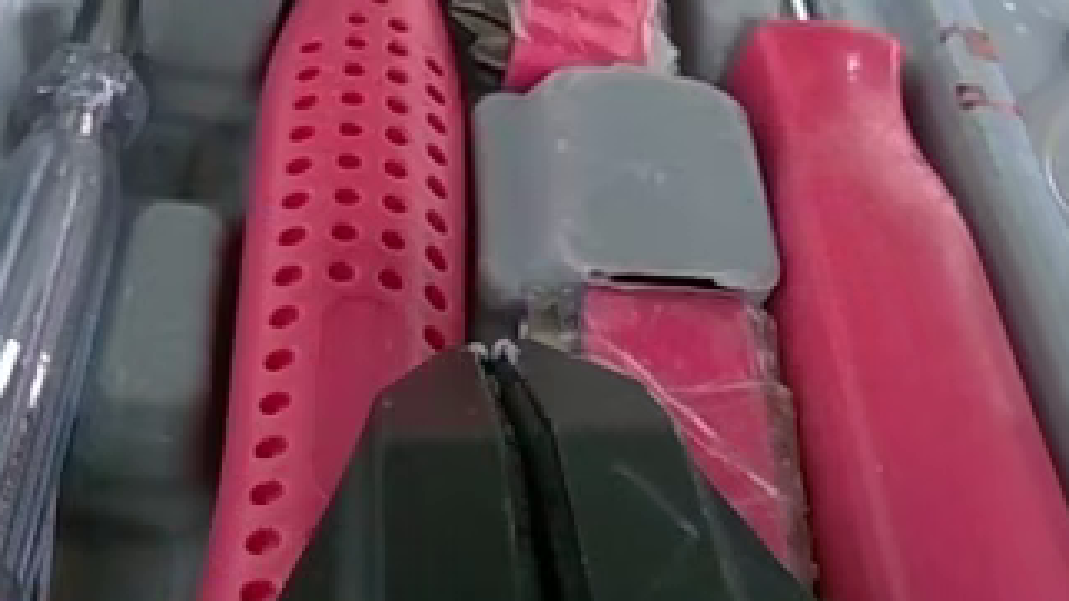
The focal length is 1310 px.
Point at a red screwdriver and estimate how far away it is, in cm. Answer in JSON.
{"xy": [898, 360], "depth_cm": 11.6}
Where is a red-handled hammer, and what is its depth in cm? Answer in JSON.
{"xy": [360, 207], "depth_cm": 11.9}
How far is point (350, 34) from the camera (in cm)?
13.4
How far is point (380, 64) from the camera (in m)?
0.132
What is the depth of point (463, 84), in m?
0.142
